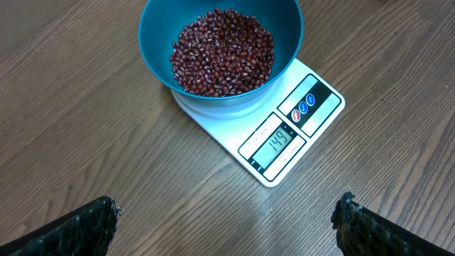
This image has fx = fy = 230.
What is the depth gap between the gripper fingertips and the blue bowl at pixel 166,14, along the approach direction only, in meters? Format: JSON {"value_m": 0.231}
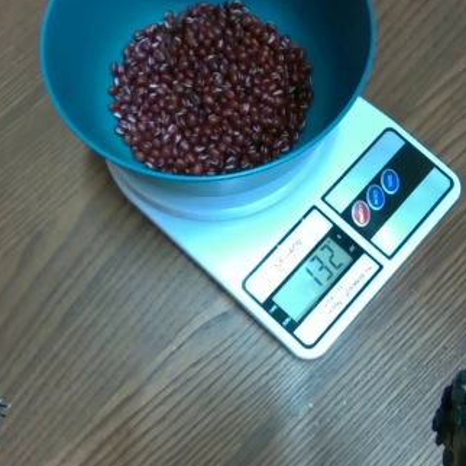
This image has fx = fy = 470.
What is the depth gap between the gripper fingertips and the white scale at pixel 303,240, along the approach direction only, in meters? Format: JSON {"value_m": 0.182}
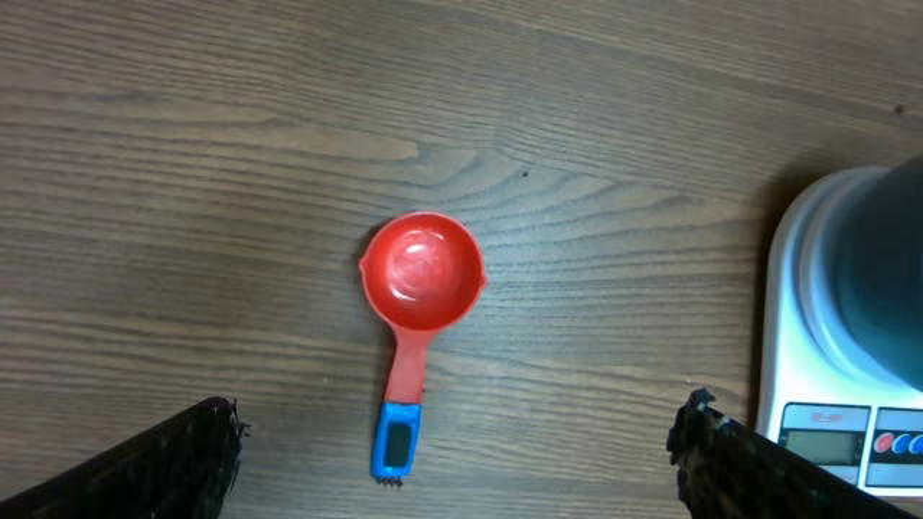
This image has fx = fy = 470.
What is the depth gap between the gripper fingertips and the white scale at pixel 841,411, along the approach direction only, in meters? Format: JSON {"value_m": 0.158}
